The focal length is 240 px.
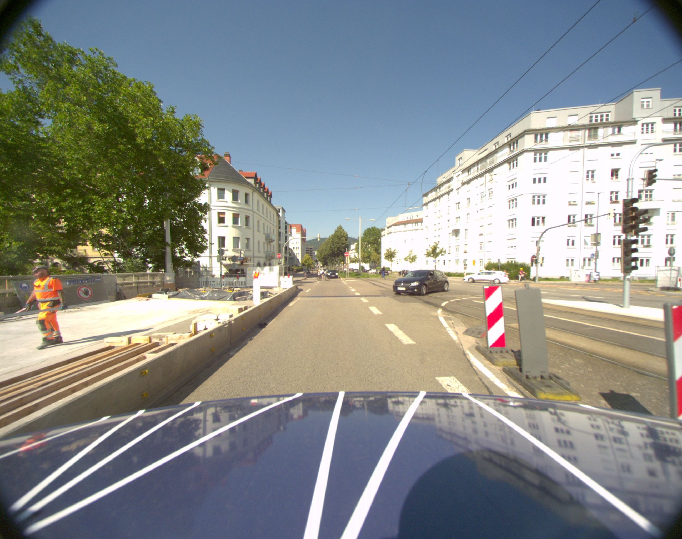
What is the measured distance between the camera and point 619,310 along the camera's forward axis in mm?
8439

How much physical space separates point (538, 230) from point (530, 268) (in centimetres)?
553

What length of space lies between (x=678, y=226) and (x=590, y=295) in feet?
101

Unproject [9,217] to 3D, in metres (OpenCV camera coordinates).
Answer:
(-17.40, -2.85, 12.53)

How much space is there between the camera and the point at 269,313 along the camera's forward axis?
331 inches

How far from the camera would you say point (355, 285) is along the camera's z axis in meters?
23.4

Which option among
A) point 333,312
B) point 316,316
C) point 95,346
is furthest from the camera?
point 333,312

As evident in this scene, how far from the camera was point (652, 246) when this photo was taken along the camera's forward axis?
98.9 feet

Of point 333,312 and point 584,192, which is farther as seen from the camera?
point 584,192

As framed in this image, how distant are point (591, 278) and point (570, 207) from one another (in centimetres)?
1000

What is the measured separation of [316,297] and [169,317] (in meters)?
7.09

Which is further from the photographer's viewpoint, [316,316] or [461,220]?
[461,220]

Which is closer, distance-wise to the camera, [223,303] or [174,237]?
[223,303]

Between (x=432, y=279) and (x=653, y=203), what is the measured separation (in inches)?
1470

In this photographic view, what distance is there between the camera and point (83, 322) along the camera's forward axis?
8.15 meters

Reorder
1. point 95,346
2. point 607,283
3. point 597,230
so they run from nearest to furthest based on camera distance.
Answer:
point 95,346 < point 607,283 < point 597,230

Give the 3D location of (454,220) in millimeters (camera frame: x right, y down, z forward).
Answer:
(22699, -10551, 48576)

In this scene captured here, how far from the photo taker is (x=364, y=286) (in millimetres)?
21897

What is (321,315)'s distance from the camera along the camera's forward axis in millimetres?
8692

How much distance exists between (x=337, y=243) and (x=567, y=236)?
33699mm

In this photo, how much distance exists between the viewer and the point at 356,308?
9.98 meters

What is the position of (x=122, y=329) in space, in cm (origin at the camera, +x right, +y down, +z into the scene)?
(-682, 178, 743)

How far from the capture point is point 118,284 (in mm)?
13503
